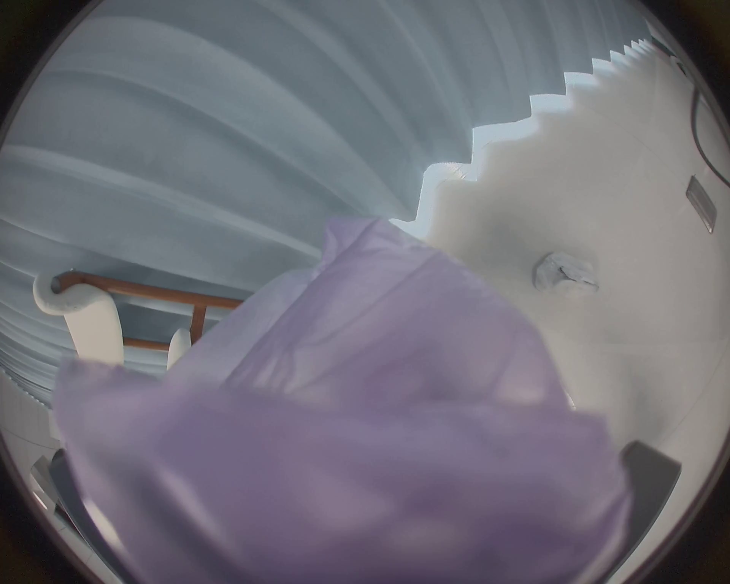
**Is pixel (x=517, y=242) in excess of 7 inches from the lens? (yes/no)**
yes

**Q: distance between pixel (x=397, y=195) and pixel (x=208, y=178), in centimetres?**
Taking depth into account, pixel (x=397, y=195) and pixel (x=208, y=178) are 38.5 centimetres apart.

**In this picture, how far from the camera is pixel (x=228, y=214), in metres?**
From where the picture was taken, pixel (x=228, y=214) is about 0.299 metres away.

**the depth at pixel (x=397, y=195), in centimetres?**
In this image, the depth of pixel (x=397, y=195) is roughly 42.7 centimetres.

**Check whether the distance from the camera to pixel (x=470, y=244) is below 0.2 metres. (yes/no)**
no

